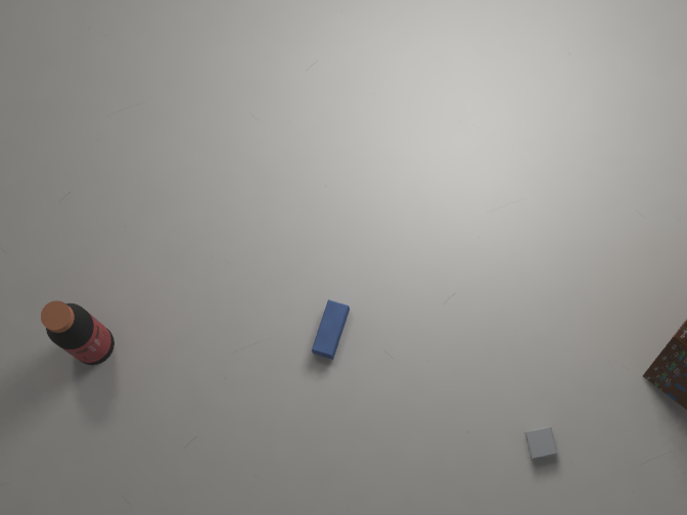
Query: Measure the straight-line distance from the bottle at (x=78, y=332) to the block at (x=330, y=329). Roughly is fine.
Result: approximately 0.3 m
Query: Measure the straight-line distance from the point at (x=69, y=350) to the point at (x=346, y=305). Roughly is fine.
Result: approximately 0.3 m
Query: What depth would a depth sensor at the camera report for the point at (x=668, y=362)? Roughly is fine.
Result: approximately 1.3 m
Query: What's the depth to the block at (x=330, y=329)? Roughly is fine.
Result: approximately 1.4 m
